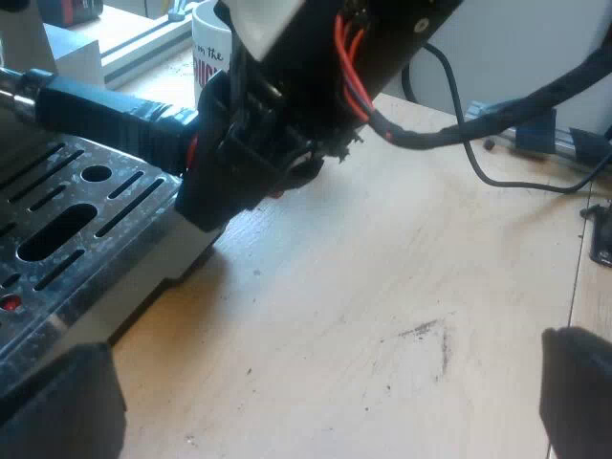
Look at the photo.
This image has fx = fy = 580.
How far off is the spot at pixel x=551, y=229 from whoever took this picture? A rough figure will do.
489 mm
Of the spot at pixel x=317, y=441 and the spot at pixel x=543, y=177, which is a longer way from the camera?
the spot at pixel x=543, y=177
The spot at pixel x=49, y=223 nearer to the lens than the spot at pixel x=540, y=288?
yes
